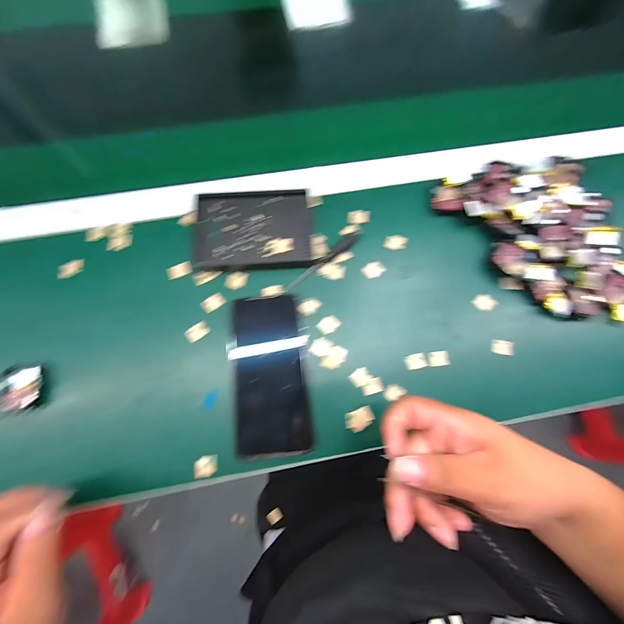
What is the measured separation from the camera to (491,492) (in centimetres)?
18.3

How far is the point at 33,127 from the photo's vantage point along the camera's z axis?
692 millimetres

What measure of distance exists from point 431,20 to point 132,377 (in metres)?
1.36

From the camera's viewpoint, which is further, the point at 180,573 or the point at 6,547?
the point at 180,573

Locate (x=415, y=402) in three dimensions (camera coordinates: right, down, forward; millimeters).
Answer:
(81, 71, 221)

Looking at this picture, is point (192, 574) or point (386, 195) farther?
point (192, 574)

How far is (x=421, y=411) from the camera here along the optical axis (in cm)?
21.7

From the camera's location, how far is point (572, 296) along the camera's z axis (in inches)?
12.46

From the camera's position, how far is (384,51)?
1.05m

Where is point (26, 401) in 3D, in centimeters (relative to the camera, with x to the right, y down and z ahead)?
(-28.5, 8.9, 28.0)

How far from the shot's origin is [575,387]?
0.36m

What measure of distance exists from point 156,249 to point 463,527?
0.45 meters

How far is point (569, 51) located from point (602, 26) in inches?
3.64

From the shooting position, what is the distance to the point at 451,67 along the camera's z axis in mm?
1003

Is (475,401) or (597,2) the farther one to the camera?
(597,2)

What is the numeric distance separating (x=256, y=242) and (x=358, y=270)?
0.403 feet

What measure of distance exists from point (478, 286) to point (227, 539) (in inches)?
45.27

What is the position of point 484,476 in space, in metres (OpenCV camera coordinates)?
(0.115, 0.110, 0.188)

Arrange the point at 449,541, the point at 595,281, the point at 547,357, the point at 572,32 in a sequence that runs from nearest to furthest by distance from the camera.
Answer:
the point at 449,541 → the point at 595,281 → the point at 547,357 → the point at 572,32

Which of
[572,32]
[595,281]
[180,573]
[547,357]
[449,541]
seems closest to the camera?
[449,541]

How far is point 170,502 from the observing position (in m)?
0.92

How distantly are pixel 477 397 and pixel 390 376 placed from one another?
5.22 inches

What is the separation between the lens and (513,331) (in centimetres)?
34.2
